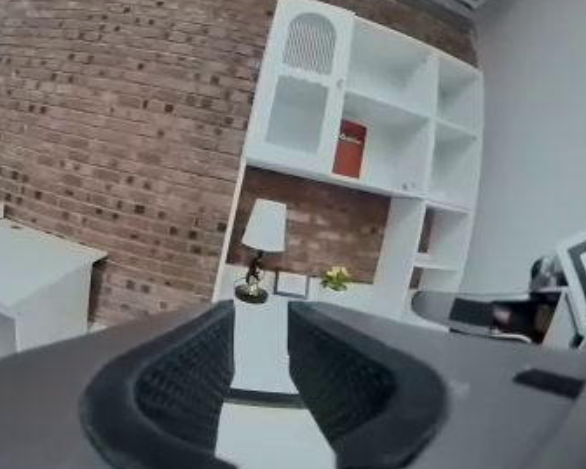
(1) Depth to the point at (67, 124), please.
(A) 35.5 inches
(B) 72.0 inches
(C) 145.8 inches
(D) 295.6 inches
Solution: (A) 35.5 inches
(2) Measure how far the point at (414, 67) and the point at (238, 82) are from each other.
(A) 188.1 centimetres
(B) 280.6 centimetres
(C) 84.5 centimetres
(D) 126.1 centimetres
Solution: (C) 84.5 centimetres
